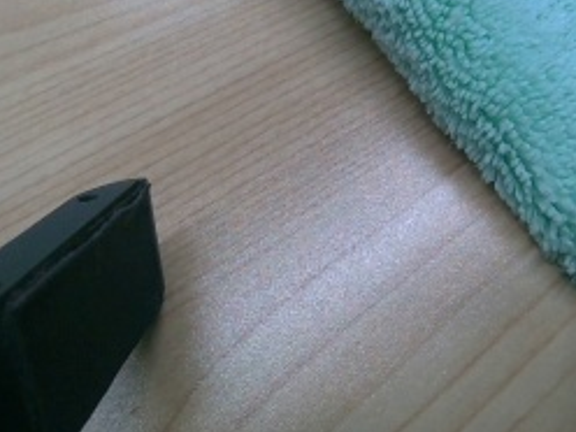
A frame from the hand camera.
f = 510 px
How far away from the viewer does the spot at (59, 252) sit?
0.070 metres

I'm wondering how far the spot at (407, 8) is from the spot at (228, 133).
0.046 metres

The spot at (558, 272) is less than 0.05 metres from camera, true?
no

Roughly how far is the spot at (372, 254) from the spot at (337, 228) in the actual scene?
0.009 metres

Report the depth value at the spot at (372, 254).
0.100 metres

Tell me the distance from the viewpoint to the spot at (574, 312).
0.090 metres

Can you measure the spot at (574, 312) to the spot at (59, 252)?
0.088 metres

Check: the spot at (407, 8) nearer than 0.04 metres to camera?
no

